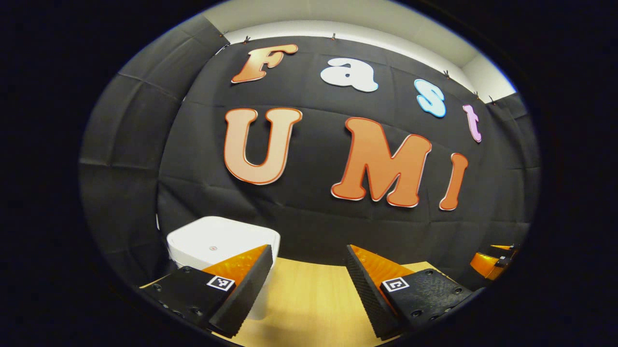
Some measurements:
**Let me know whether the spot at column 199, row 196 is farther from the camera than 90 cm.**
No.

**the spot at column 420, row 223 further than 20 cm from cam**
Yes.

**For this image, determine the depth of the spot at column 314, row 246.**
56.1 cm.

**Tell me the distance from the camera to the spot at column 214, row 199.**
55.5 cm.

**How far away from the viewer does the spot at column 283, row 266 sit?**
59.9 cm.

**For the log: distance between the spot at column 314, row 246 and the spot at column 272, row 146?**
46.7 cm.

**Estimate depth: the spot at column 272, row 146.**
52.5 cm.

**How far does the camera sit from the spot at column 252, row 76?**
55.4 cm.

